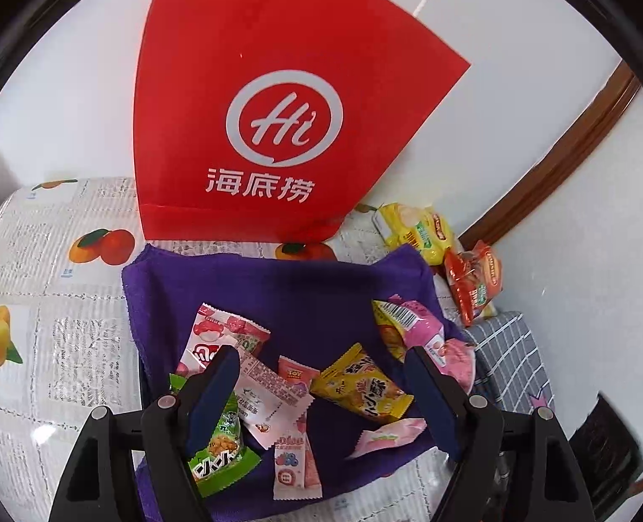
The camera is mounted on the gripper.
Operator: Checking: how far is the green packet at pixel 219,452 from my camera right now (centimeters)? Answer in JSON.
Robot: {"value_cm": 12.0}
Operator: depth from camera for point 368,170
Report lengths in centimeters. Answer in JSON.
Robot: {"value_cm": 22.7}
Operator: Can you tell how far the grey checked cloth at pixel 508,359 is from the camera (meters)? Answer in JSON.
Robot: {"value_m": 0.334}
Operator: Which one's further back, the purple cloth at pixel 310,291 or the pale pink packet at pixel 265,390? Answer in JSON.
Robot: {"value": "purple cloth"}
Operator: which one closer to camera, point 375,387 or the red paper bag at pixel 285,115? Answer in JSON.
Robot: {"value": "red paper bag at pixel 285,115"}
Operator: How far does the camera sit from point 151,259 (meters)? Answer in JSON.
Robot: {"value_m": 0.183}
